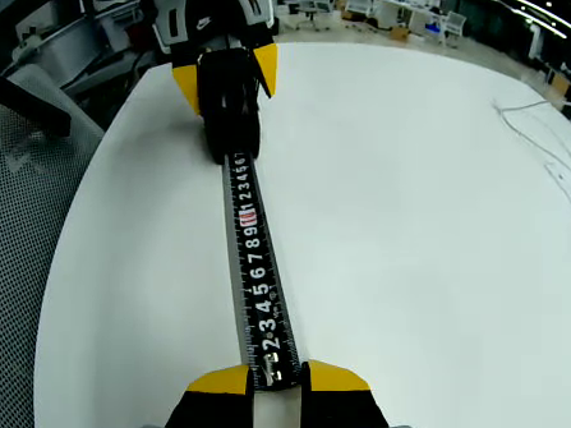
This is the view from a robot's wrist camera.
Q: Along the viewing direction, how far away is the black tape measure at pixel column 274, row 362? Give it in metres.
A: 0.112 metres.
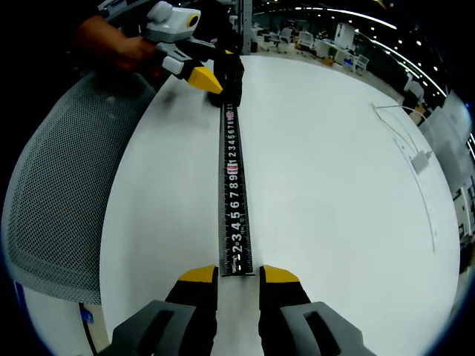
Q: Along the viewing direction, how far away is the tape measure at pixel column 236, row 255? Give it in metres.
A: 0.113 metres.
